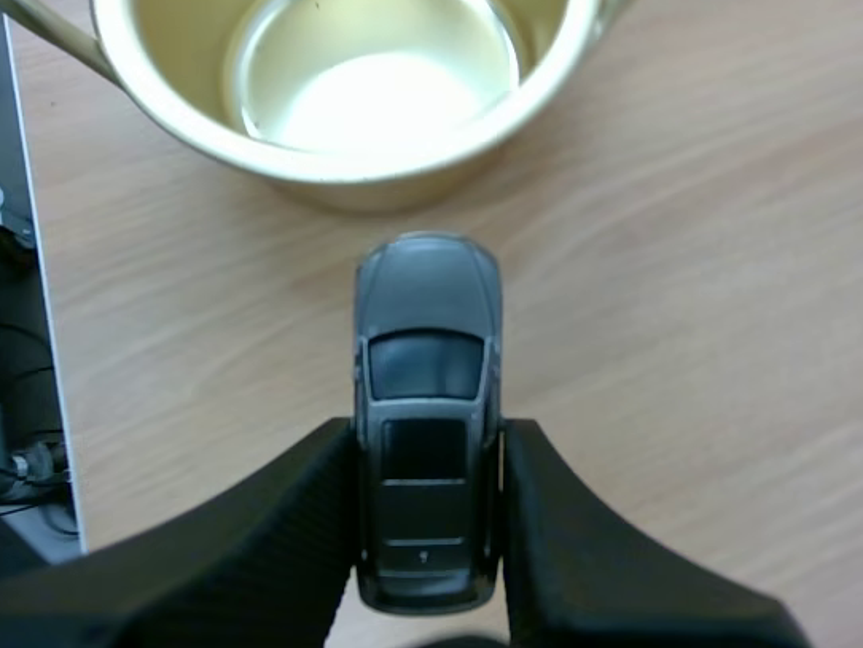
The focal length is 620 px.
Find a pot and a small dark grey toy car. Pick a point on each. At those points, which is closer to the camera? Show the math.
Pot: pixel (357, 23), depth ≈ 26.9 cm
Small dark grey toy car: pixel (424, 413), depth ≈ 10.4 cm
Compare the depths: 10.4 < 26.9
Closer: small dark grey toy car
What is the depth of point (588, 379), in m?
0.232
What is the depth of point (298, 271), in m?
0.239
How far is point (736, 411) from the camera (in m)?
0.232
